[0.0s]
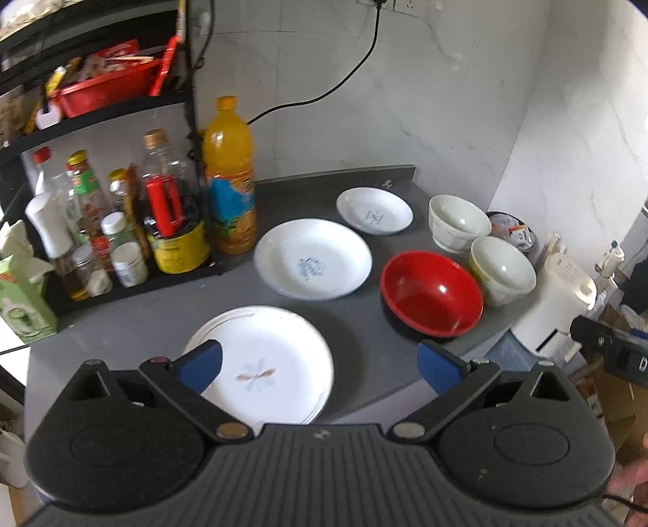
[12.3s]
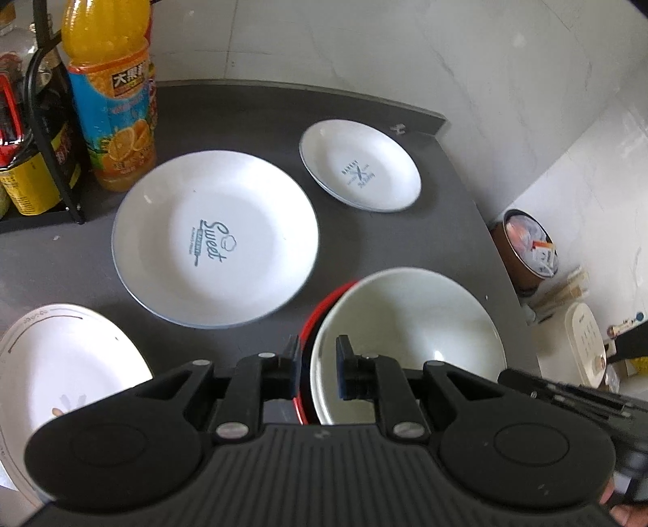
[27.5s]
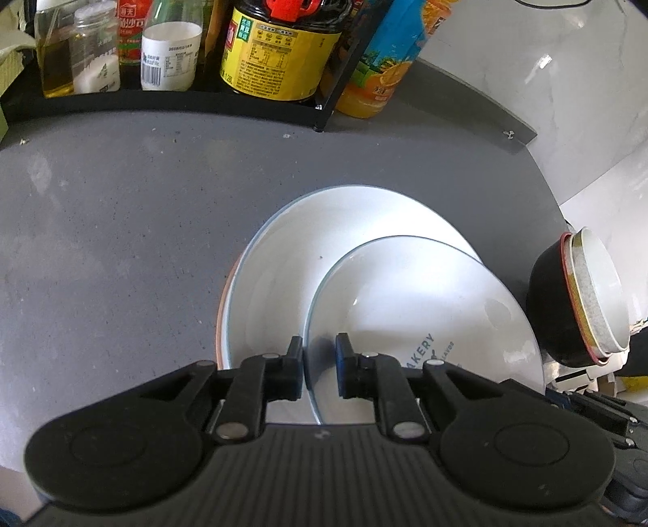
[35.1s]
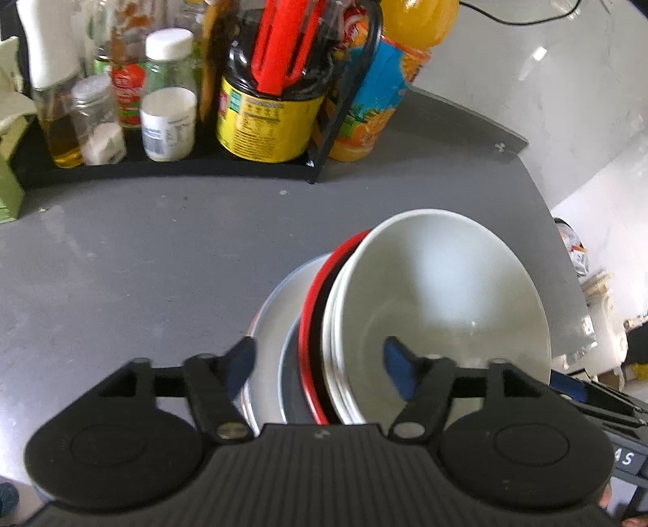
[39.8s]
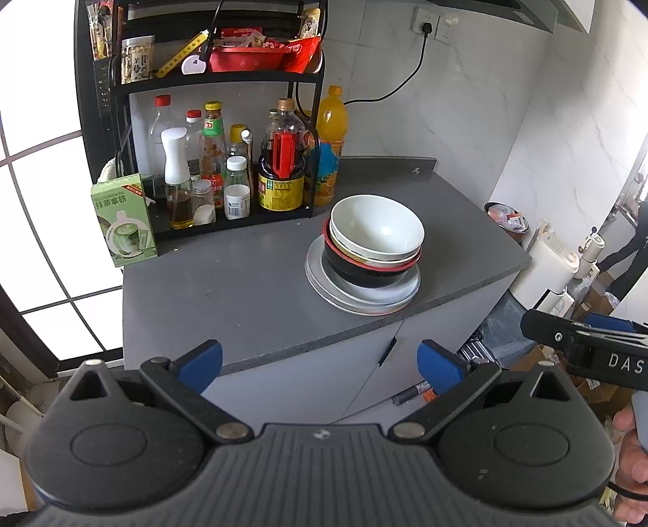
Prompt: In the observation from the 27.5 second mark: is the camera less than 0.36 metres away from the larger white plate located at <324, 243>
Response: yes

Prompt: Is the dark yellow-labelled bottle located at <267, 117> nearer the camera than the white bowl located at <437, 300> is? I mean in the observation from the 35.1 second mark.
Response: no

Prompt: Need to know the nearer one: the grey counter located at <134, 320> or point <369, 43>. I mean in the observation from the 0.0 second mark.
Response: the grey counter located at <134, 320>

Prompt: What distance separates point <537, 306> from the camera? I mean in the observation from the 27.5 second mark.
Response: around 0.272 metres

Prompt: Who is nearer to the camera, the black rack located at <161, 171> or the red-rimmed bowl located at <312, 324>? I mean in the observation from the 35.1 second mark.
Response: the red-rimmed bowl

